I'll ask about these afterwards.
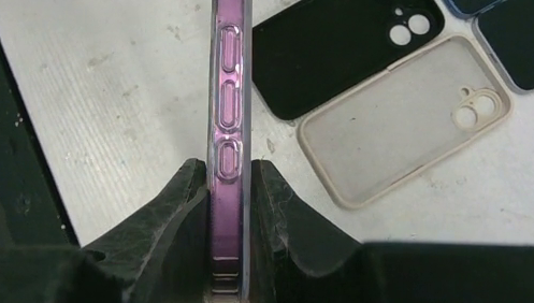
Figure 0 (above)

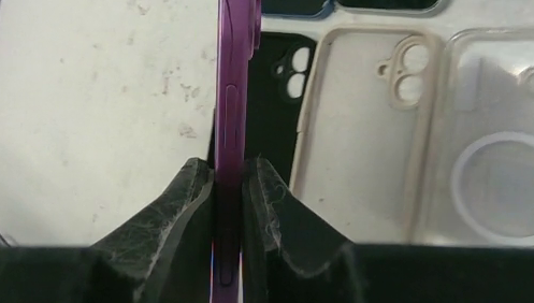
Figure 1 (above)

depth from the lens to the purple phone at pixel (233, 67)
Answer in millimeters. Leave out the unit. 116
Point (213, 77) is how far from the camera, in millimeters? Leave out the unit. 363
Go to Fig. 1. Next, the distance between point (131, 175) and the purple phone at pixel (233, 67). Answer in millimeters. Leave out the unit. 331
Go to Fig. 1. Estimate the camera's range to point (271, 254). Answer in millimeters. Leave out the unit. 75
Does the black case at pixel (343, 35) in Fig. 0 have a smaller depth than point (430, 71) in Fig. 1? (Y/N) N
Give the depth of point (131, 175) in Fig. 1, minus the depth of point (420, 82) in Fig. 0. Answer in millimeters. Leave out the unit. 66
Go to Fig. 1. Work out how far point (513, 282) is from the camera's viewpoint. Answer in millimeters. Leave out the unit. 34
